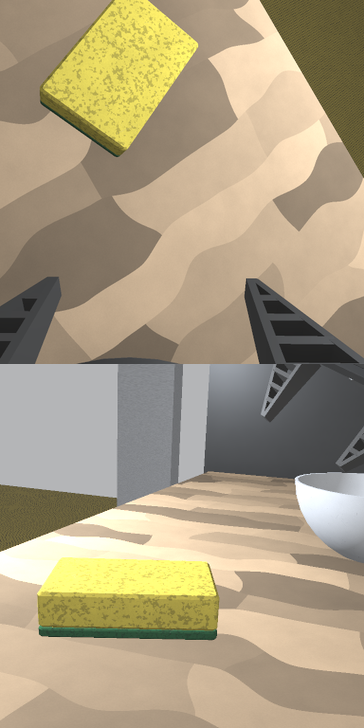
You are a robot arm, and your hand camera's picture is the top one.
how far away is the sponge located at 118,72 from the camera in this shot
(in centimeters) 25.1
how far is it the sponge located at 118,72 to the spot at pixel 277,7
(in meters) 1.583
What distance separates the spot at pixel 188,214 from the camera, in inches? 11.4
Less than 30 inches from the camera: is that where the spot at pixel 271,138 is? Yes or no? Yes
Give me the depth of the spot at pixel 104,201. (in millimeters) 266
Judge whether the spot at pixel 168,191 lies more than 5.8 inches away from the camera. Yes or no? Yes
